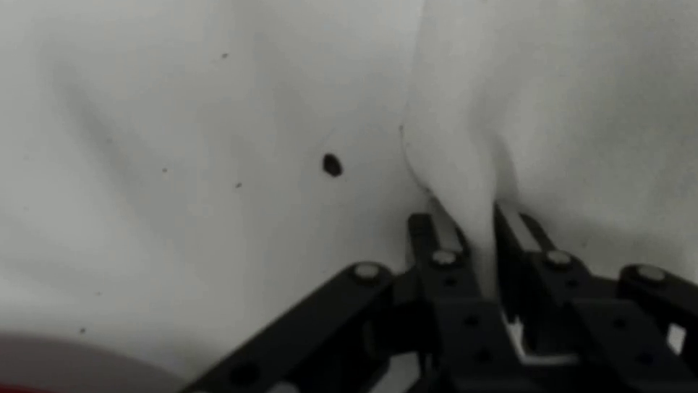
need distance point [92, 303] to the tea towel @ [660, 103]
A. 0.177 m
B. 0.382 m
A

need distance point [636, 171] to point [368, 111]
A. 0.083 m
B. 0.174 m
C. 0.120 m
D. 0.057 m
A

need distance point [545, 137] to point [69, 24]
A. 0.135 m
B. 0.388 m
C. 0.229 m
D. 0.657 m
A

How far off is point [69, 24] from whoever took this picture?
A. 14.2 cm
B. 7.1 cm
A

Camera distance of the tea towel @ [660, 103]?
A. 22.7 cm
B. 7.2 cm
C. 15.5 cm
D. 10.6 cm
C

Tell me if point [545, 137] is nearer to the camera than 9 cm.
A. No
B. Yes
A

